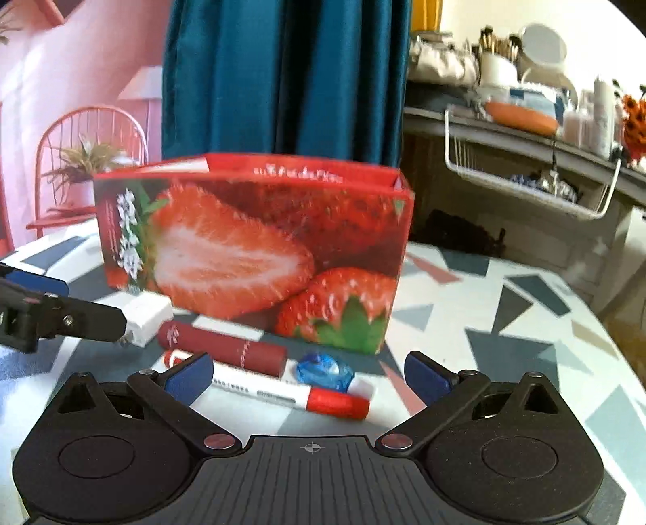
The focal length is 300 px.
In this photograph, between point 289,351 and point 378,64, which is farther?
point 378,64

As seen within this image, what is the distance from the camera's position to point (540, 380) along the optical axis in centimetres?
6.7

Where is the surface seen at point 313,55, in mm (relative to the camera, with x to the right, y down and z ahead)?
(7, -403, 427)

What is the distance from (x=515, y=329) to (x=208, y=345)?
30.8 centimetres

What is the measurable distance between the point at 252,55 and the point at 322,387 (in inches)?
20.83

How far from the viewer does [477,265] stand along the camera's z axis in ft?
1.46

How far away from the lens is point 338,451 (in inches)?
2.10

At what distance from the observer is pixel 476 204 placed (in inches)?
36.14

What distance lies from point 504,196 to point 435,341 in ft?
2.87

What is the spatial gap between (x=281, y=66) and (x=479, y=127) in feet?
1.27

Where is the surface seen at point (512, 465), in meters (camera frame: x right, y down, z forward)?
(0.040, 0.036, 0.040)

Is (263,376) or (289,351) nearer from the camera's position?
(263,376)

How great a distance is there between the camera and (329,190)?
0.19 metres

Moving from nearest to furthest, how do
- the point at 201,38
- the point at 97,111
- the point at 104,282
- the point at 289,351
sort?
the point at 289,351 < the point at 104,282 < the point at 201,38 < the point at 97,111

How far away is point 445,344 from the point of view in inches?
9.85

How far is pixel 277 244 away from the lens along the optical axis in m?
0.21

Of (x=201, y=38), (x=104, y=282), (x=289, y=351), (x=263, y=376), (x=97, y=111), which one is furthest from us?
(x=97, y=111)

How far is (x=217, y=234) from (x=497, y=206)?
0.99m

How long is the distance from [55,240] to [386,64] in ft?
2.33

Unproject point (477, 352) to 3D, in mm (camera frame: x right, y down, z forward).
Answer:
(154, 64, 240)

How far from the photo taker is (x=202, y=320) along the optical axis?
0.855ft

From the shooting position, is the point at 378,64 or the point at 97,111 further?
the point at 97,111

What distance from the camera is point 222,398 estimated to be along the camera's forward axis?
7.21 inches
